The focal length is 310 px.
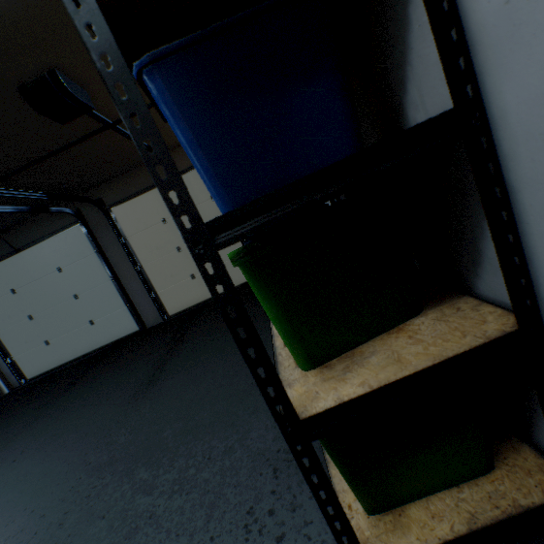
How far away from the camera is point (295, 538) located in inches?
39.7

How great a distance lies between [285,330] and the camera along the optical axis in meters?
0.81

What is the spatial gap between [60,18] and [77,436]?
2.89 m

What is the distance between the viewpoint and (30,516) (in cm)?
173

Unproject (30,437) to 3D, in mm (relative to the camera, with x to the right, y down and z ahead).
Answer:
(-2304, 1582, 2892)

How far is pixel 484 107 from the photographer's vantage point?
22.5 inches

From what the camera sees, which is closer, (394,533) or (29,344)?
(394,533)

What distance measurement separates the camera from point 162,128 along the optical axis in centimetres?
396

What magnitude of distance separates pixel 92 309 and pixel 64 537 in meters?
4.49

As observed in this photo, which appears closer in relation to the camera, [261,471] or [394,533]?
[394,533]

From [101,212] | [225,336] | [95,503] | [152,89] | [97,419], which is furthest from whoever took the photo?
[101,212]

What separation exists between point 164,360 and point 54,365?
3.54m

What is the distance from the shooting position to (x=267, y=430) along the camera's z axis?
1.58 meters

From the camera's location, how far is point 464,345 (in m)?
0.68

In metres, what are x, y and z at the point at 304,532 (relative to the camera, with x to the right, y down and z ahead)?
(0.11, 0.87, 1.01)

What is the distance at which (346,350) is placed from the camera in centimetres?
86

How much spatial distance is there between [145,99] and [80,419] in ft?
10.2

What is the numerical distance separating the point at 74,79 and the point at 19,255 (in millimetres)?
4084

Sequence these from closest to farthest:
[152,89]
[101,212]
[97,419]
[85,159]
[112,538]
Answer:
[152,89], [112,538], [97,419], [85,159], [101,212]

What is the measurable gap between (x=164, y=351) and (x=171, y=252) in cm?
205

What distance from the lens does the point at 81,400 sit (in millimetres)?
3300

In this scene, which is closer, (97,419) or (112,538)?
(112,538)

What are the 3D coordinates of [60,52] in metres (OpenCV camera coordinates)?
(-1.38, -1.42, 2.04)
